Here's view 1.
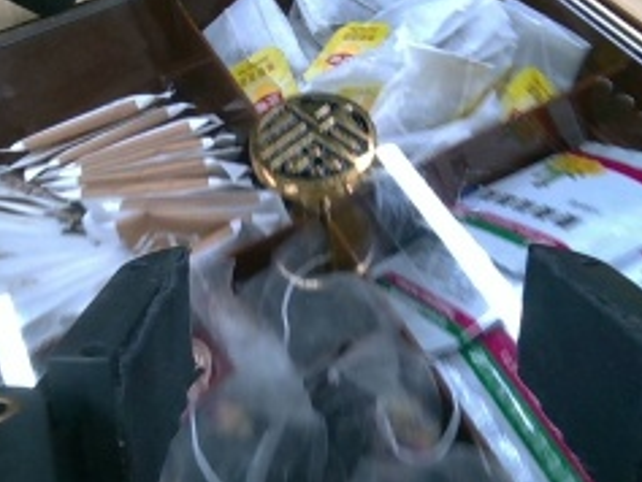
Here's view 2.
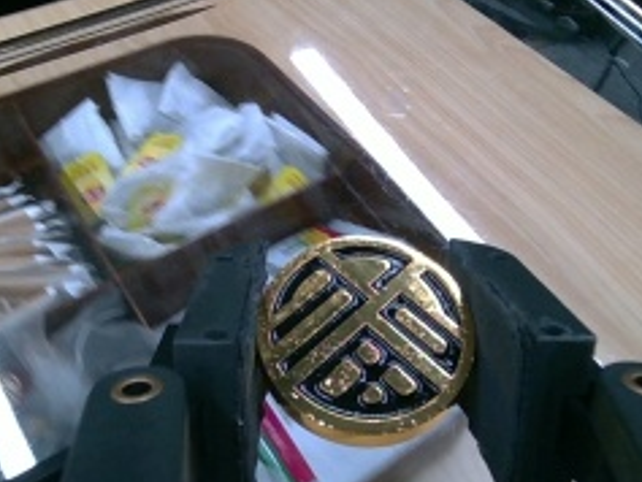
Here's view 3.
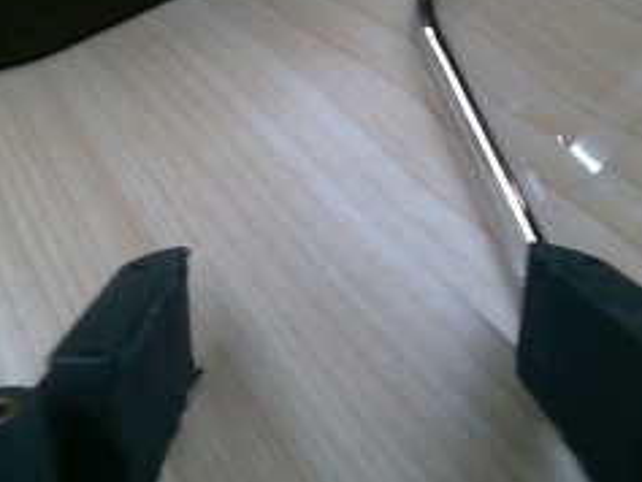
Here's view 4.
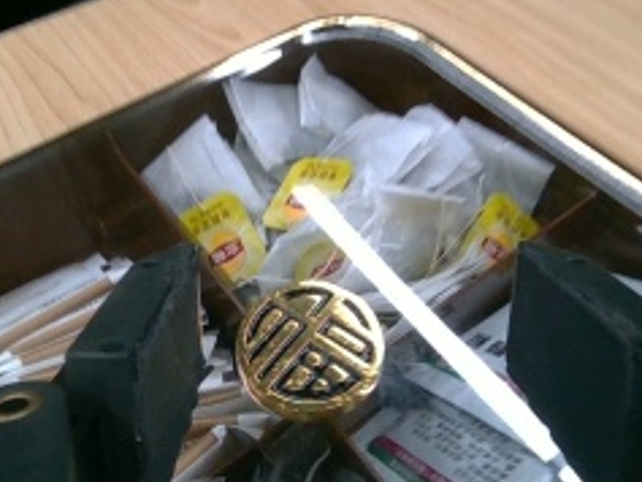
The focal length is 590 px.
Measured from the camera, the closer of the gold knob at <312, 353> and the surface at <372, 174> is the gold knob at <312, 353>.
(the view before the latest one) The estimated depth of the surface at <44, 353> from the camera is one hundred seven millimetres.
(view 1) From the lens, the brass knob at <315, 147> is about one hundred fifty millimetres away.
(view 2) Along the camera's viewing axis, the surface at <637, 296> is three hundred nineteen millimetres out.
